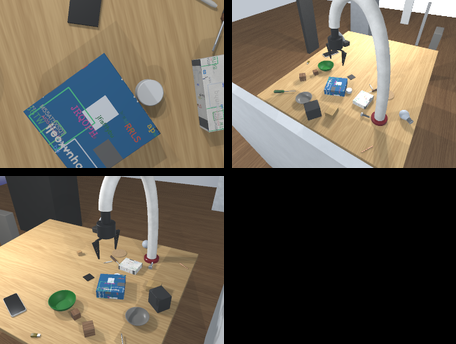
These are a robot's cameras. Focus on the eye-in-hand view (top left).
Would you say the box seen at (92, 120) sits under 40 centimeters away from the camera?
Yes
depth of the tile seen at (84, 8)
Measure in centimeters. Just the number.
28.9
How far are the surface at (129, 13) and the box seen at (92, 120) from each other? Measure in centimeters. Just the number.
16.7
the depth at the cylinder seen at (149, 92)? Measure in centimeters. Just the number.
28.7
